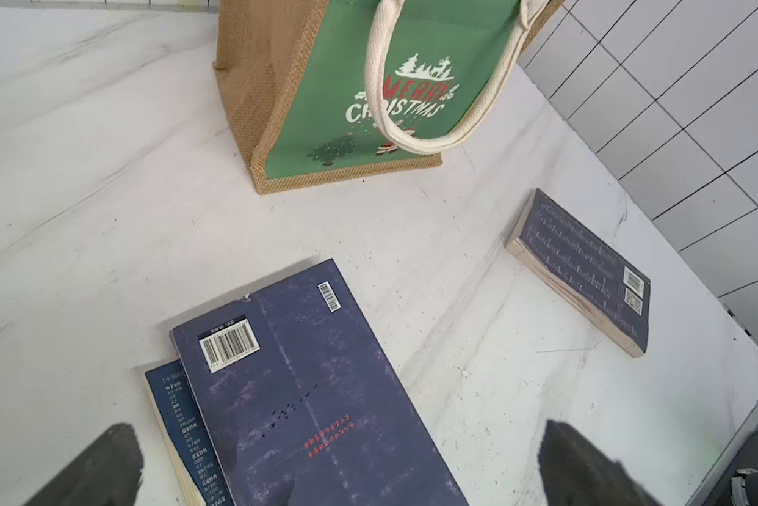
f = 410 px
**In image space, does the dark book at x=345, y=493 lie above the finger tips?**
no

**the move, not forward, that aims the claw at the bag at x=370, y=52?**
right 1.0 in, up 2.0 in

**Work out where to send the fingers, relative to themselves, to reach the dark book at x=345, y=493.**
right 0.4 in, down 7.9 in, forward 4.2 in

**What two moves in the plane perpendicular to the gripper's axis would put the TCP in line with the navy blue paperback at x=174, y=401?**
left 4.2 in, down 5.9 in

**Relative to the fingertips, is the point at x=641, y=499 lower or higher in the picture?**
lower

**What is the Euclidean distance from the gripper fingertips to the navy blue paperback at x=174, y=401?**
~9.0 in

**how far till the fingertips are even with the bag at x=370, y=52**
~9.2 in

